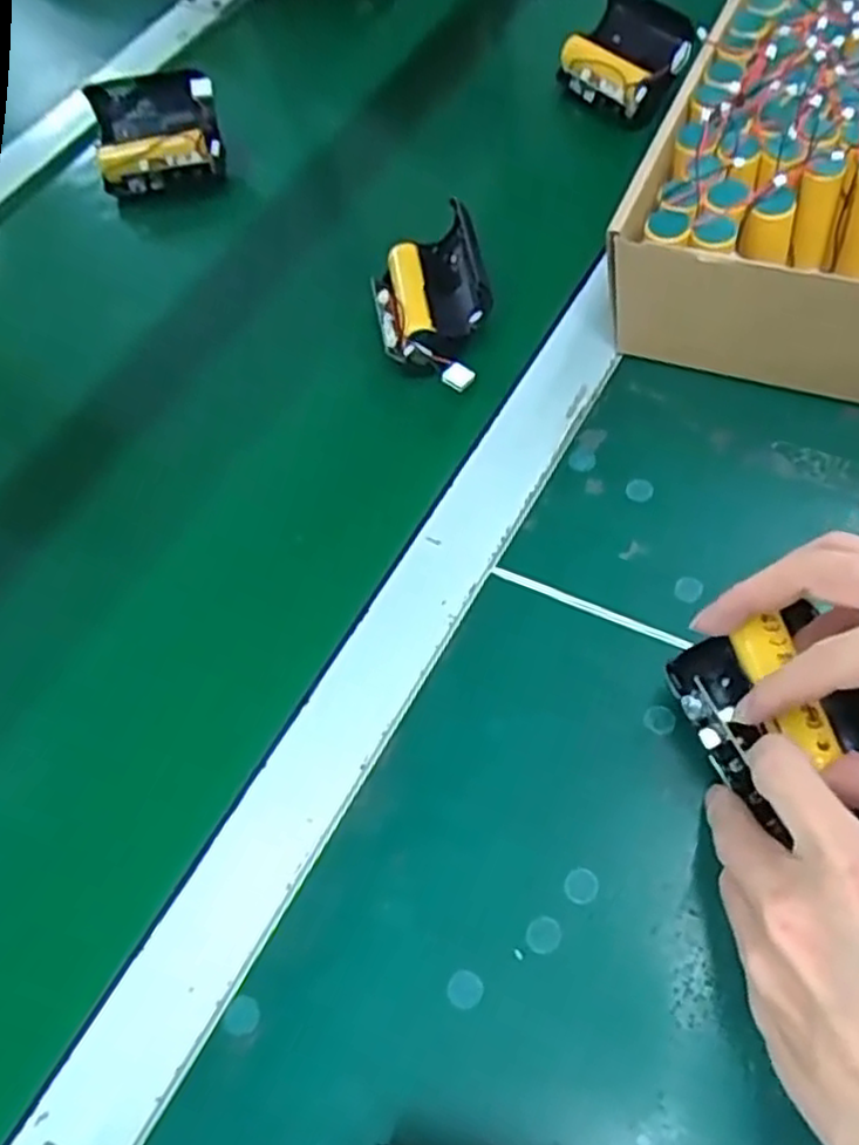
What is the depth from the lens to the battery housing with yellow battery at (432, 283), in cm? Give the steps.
Opposite edges: (456, 199), (416, 373)
Real span parallel to the image plane ≈ 9.6 cm
Apparent span = √((456 − 416)² + (373 − 199)²) = 179 px
Focal length ≈ 830 px
Distance = focal length × real span / apparent span = 830 × 9.6 / 179 = 44.5 cm
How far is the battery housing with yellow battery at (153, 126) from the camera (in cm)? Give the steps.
Opposite edges: (96, 150), (219, 125)
Real span parallel to the image plane ≈ 8.3 cm
Apparent span = √((219 − 96)² + (150 − 125)²) = 126 px
Distance = focal length × real span / apparent span = 830 × 8.3 / 126 = 54.7 cm
